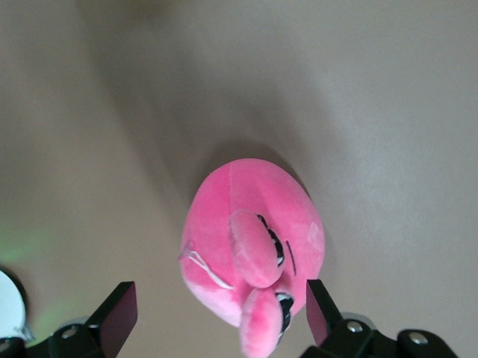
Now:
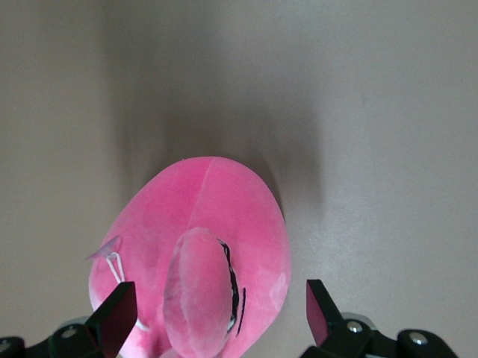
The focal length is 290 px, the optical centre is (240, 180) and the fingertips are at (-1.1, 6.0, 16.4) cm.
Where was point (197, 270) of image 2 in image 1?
[244, 231]
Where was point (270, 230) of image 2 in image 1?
[290, 195]
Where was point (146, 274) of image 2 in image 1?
[218, 255]
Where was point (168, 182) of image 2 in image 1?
[207, 192]
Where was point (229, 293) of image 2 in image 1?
[270, 240]
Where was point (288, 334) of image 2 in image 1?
[344, 270]
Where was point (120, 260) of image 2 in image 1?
[198, 254]
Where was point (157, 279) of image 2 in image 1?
[226, 254]
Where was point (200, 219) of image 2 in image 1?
[237, 206]
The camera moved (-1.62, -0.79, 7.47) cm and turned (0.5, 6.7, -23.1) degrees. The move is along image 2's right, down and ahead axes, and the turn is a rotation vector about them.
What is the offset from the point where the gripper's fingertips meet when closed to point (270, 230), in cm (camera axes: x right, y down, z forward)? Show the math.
In image 1: (290, 195)
Lens distortion: small
With the camera's turn undone = (290, 195) rotated by (-0.5, -6.7, 23.1) degrees = (246, 209)
Parallax in x = 246 − 270 = -24 px
Pixels from centre = 246 − 240 = 6 px
Depth = (focal length × move right − pixels from centre × move ahead) ÷ parallax = (290 × (-1.62) − 6 × 7.47) ÷ (-24) = (-469.8 − 44.82) ÷ (-24) = -514.62 ÷ (-24) = 21.4 cm
Right of the camera = (x − centre x) × depth ÷ focal length = (270 − 240) × 21.4 ÷ 290 = 2.2 cm
Down from the camera = (y − centre y) × depth ÷ focal length = (230 − 180) × 21.4 ÷ 290 = 3.7 cm
Offset = (right, down, depth) − fingertips = (2.2, 3.7, 21.4) − (-1.1, 6.0, 16.4) = (3.3, -2.3, 5.0) cm
Would closing now pinch that exact spot? no
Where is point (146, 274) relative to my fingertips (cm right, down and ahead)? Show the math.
In image 1: (218, 255)
Lens distortion: small
With the camera's turn undone = (218, 255) rotated by (-0.5, -6.7, 23.1) degrees = (155, 237)
Parallax in y = 237 − 274 = -37 px
Pixels from centre = 237 − 180 = 57 px
Depth = (focal length × move down − pixels from centre × move ahead) ÷ parallax = (290 × (-0.79) − 57 × 7.47) ÷ (-37) = (-229.1 − 425.79) ÷ (-37) = -654.89 ÷ (-37) = 17.7 cm
Right of the camera = (x − centre x) × depth ÷ focal length = (146 − 240) × 17.7 ÷ 290 = -5.7 cm
Down from the camera = (y − centre y) × depth ÷ focal length = (274 − 180) × 17.7 ÷ 290 = 5.7 cm
Offset = (right, down, depth) − fingertips = (-5.7, 5.7, 17.7) − (-1.1, 6.0, 16.4) = (-4.6, -0.3, 1.3) cm
Would closing now pinch that exact spot? maybe
